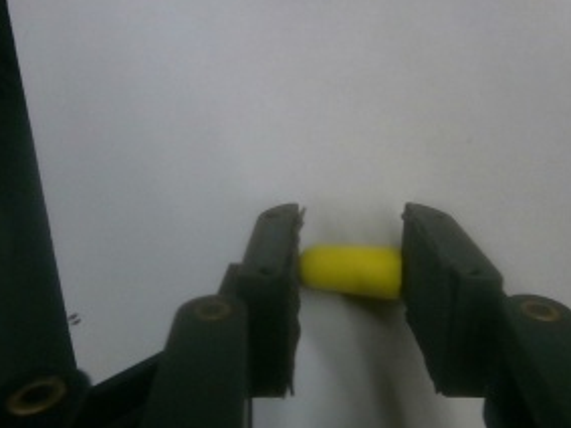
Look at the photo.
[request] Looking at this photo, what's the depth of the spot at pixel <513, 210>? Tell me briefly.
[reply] The spot at pixel <513, 210> appears at a camera distance of 11 centimeters.
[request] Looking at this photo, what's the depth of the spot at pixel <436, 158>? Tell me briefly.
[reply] The spot at pixel <436, 158> appears at a camera distance of 12 centimeters.
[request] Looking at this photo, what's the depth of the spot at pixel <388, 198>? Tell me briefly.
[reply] The spot at pixel <388, 198> appears at a camera distance of 12 centimeters.
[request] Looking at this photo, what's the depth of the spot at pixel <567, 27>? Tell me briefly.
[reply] The spot at pixel <567, 27> appears at a camera distance of 12 centimeters.
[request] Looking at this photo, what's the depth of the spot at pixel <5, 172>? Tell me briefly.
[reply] The spot at pixel <5, 172> appears at a camera distance of 16 centimeters.
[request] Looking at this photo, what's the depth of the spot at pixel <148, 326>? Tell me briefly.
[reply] The spot at pixel <148, 326> appears at a camera distance of 12 centimeters.
